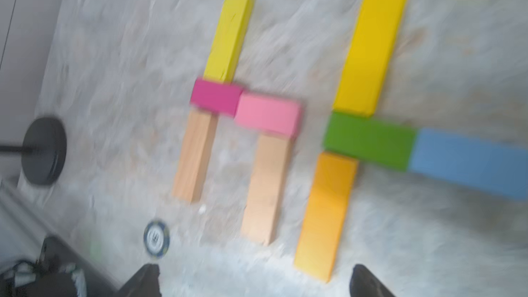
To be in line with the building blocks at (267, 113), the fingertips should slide 13 mm right.
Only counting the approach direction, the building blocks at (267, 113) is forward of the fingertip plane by 147 mm.
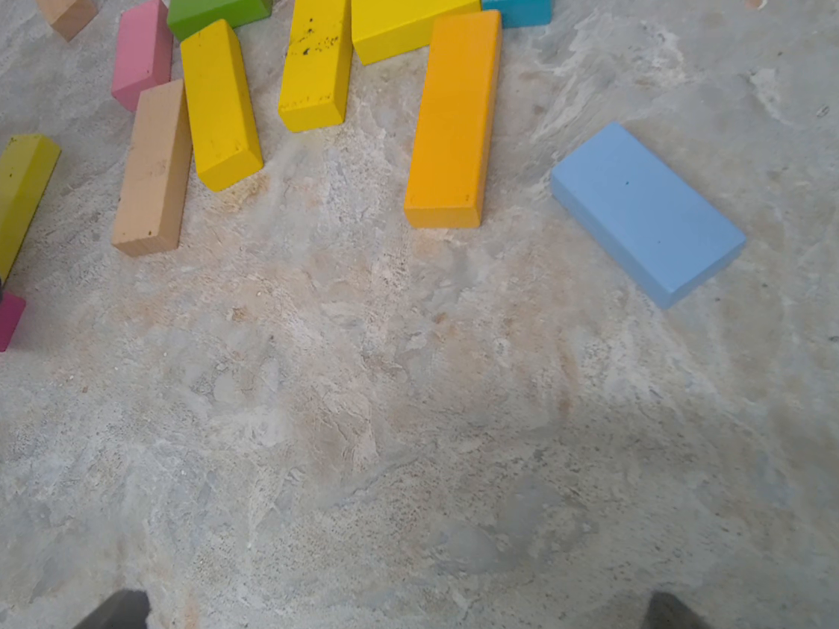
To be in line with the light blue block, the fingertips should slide 86 mm right.
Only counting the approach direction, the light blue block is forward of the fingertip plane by 106 mm.
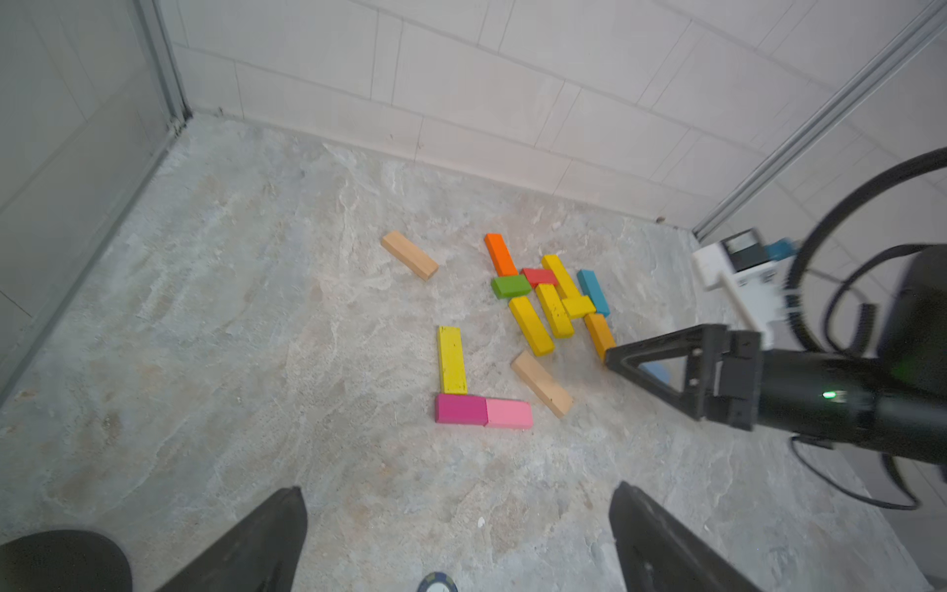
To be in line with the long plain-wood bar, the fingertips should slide 105 mm right.
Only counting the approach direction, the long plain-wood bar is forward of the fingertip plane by 276 mm.
